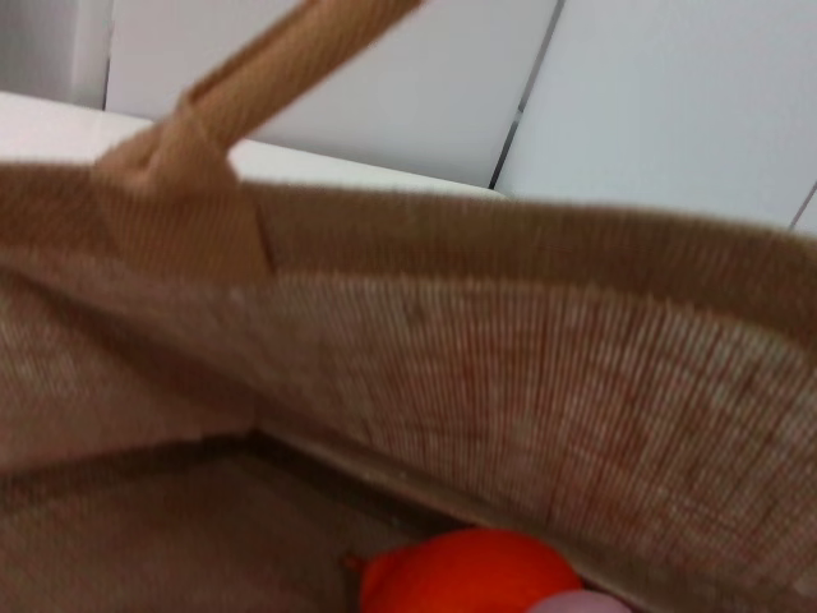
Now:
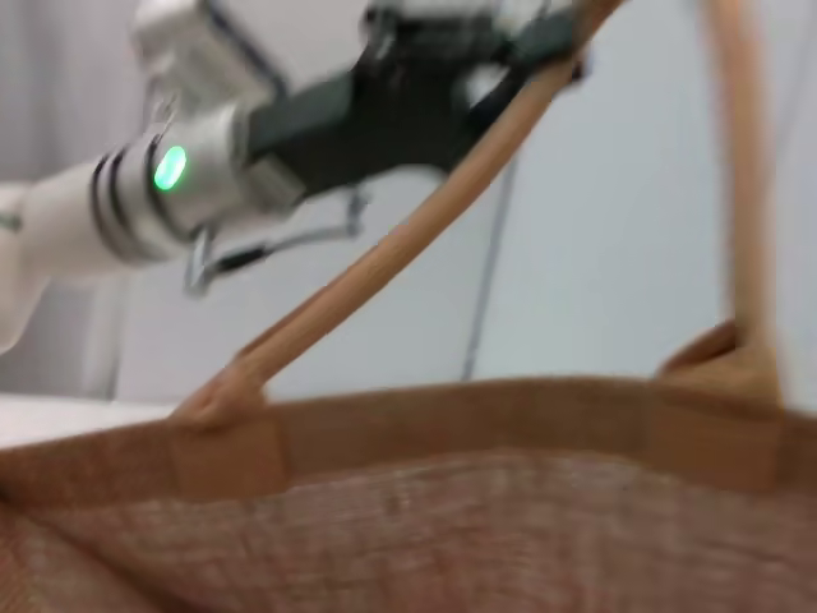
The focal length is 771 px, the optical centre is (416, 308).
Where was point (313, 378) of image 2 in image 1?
[331, 116]
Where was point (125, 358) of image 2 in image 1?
[116, 60]
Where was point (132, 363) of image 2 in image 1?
[123, 68]
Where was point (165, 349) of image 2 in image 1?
[162, 56]
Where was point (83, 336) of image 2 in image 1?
[68, 27]
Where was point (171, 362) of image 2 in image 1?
[169, 73]
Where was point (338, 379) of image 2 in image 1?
[360, 122]
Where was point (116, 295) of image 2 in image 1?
out of view
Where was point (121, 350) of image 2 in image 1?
[111, 51]
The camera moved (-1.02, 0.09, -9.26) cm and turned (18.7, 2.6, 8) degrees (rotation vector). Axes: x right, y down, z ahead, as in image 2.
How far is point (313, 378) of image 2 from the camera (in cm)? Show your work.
Same point in image 1: (331, 116)
Lens distortion: small
With the camera's turn undone = (331, 116) rotated by (-18.7, -2.6, -8) degrees = (290, 386)
Shift in x = 290 - 313 = -23 px
Pixels from centre = 290 - 416 = -126 px
Depth = (focal length * move right - pixels from centre * move ahead) / shift = (771 * (-1.02) - (-126) * (-9.26)) / (-23) = (-786.42 - 1166.76) / (-23) = -1953.18 / (-23) = 84.9 cm
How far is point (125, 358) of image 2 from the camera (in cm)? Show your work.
Same point in image 1: (116, 60)
Lens distortion: small
With the camera's turn undone = (116, 60) rotated by (-18.7, -2.6, -8) degrees = (74, 362)
Shift in x = 74 - 125 = -51 px
Pixels from centre = 74 - 416 = -342 px
Depth = (focal length * move right - pixels from centre * move ahead) / shift = (771 * (-1.02) - (-342) * (-9.26)) / (-51) = (-786.42 - 3166.92) / (-51) = -3953.34 / (-51) = 77.5 cm
